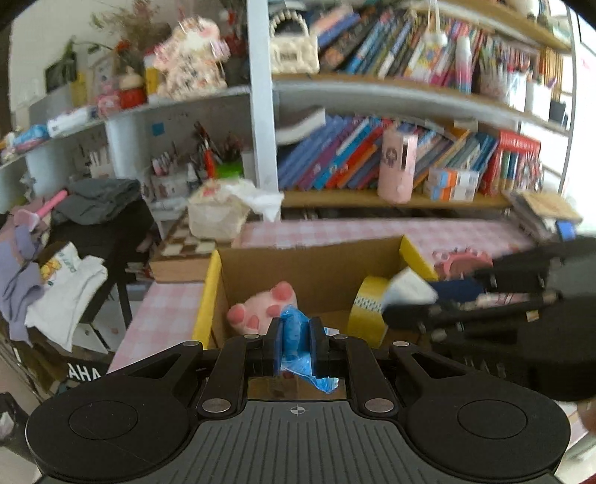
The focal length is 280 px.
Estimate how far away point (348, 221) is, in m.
0.63
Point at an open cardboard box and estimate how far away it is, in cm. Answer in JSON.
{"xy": [298, 261], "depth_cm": 33.7}
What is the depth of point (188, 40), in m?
0.40
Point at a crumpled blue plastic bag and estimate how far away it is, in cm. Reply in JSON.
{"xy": [294, 335], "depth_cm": 13.2}
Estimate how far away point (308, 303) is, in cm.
36.9
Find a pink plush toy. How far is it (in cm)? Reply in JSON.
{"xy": [266, 307], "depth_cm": 30.1}
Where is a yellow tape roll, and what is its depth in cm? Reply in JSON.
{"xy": [367, 308], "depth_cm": 29.6}
